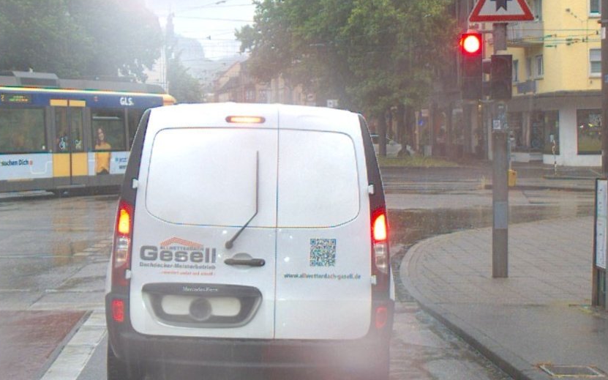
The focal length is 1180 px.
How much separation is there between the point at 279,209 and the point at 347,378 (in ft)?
3.30

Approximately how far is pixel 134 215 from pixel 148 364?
2.71 ft

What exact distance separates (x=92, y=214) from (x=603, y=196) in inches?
270

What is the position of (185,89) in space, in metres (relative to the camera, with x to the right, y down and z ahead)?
(-0.69, -0.56, 6.85)

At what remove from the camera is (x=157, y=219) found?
685 cm

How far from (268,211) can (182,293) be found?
0.67 m

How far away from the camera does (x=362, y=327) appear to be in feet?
22.7

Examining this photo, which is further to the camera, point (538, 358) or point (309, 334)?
point (538, 358)

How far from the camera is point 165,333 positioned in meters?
6.83

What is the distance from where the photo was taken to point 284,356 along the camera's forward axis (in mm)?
6754

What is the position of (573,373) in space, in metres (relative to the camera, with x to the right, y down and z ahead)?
(1.82, 1.18, 8.12)

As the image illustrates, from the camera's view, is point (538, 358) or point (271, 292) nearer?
point (271, 292)

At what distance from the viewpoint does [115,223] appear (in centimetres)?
683

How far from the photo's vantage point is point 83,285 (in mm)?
6810

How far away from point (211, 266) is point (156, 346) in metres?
0.54

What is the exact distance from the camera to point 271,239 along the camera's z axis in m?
6.86

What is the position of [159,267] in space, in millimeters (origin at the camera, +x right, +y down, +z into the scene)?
(-839, 428, 6858)

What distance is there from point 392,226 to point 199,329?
1594 millimetres

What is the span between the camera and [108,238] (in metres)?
6.85

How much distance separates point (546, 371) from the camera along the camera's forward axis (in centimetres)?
812

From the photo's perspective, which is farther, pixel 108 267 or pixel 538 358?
pixel 538 358
